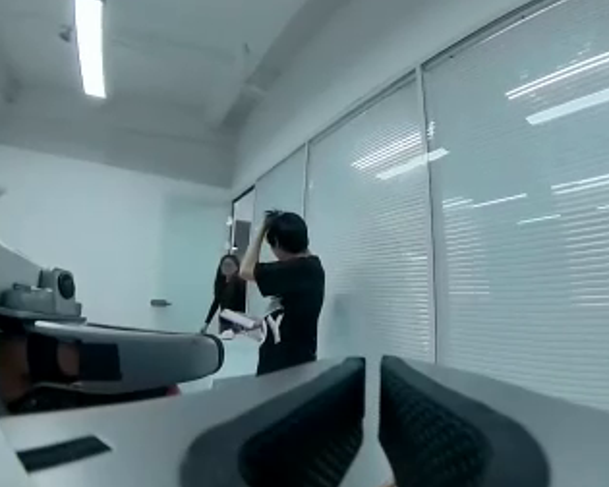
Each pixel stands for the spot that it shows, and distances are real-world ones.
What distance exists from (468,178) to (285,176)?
1674mm

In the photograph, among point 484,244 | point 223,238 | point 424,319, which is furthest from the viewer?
point 223,238

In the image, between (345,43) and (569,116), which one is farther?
(345,43)

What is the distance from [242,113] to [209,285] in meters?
2.18

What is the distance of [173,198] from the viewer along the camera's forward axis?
3458 mm

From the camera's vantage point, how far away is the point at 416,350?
3.755 ft

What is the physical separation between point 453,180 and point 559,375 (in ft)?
2.65

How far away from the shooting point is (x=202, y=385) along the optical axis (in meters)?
1.67

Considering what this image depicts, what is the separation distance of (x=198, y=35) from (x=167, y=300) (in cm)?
271.6

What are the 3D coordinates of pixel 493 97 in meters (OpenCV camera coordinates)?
(0.716, -0.571, 0.891)

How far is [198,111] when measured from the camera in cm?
361.7

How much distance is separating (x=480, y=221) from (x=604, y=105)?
0.59m

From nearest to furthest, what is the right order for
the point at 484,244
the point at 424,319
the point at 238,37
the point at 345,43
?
the point at 484,244 < the point at 424,319 < the point at 345,43 < the point at 238,37

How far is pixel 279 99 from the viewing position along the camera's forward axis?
2.80 m

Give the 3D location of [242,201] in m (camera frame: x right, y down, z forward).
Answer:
(-0.753, -0.492, 3.570)

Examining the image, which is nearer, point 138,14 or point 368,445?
point 368,445

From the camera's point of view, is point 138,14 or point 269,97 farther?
point 269,97

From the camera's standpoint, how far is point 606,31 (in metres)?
0.48

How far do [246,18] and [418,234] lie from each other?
2310mm

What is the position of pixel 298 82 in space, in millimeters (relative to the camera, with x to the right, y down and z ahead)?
(-101, -1458, 2462)

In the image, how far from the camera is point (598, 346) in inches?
21.73

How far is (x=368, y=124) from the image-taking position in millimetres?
1550

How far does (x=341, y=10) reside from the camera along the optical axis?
1.98 m
